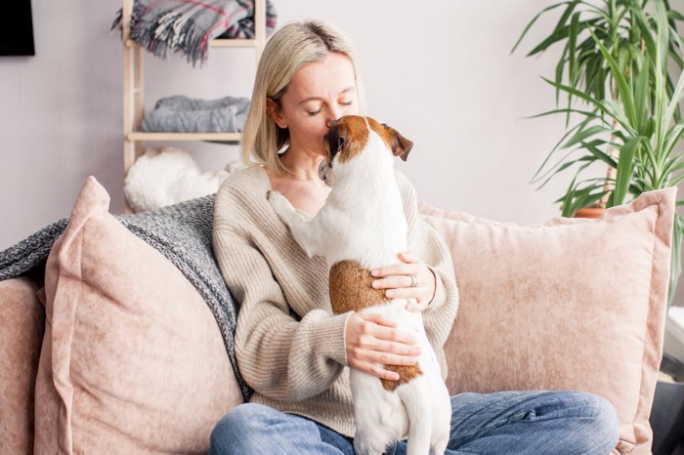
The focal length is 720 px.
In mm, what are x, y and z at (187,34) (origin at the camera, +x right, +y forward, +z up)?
(-643, 2998, 801)

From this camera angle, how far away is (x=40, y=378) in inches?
48.7

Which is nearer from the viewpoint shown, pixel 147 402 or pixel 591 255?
pixel 147 402

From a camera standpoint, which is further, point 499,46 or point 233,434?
point 499,46

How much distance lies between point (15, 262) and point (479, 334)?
1000 millimetres

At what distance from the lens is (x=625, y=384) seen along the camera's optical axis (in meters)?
1.61

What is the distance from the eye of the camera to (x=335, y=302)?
1.38 meters

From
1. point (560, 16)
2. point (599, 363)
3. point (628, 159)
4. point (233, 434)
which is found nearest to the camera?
point (233, 434)

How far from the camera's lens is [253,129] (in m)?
1.74

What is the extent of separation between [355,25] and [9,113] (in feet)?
5.73

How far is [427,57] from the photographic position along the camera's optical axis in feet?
11.1

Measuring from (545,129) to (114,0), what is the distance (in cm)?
213

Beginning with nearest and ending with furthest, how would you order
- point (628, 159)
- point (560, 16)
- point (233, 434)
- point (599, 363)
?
point (233, 434), point (599, 363), point (628, 159), point (560, 16)

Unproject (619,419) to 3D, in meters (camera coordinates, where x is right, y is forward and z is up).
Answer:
(0.62, 1.61, -0.43)

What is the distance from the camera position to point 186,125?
3092mm

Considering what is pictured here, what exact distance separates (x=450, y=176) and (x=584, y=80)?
734 millimetres

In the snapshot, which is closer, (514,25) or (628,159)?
(628,159)

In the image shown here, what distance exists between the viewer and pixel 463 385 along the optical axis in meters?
1.69

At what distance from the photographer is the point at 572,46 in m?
2.68

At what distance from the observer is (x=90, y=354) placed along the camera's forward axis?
4.01 ft

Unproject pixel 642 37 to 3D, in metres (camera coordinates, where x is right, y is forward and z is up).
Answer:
(1.14, 2.74, 0.72)

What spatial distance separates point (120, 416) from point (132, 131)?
83.9 inches

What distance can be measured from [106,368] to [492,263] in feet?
3.03
